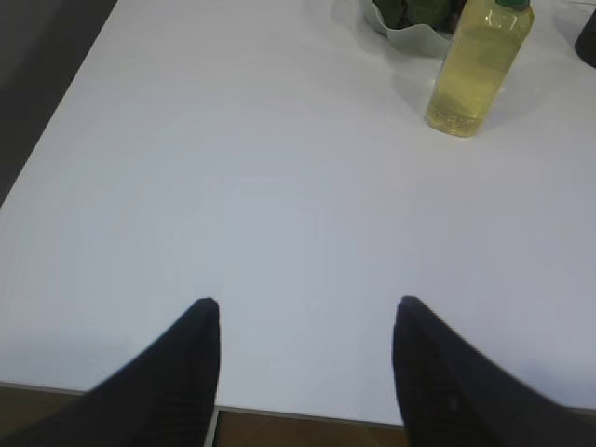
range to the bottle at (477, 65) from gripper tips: 397 mm.
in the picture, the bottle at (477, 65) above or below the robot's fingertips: Above.
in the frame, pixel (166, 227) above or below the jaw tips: Above.
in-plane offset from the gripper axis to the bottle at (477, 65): Right: 166 mm, then up: 42 mm.
